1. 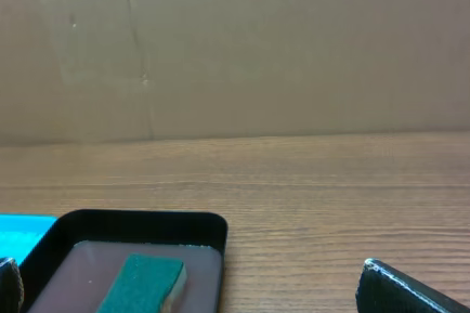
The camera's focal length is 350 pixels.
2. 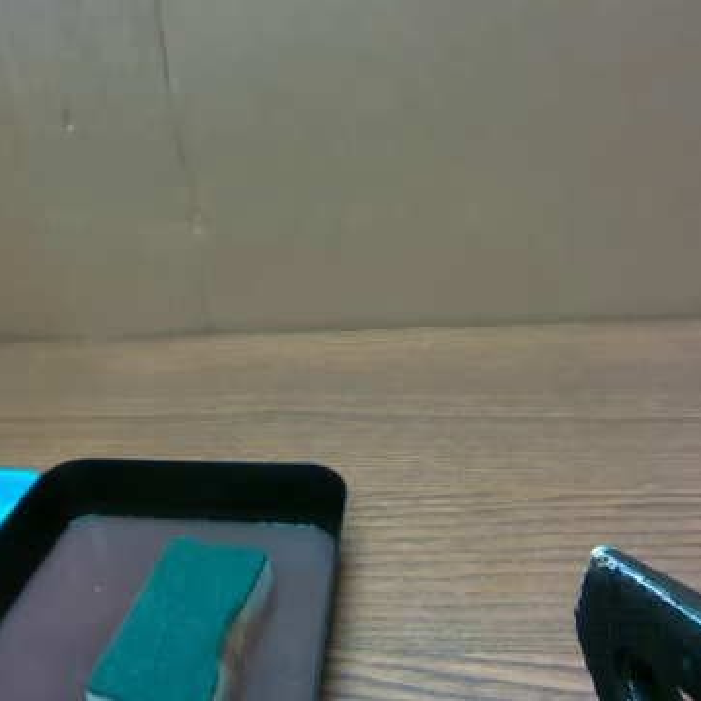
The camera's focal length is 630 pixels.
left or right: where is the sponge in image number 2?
left
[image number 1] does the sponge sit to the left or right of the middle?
left
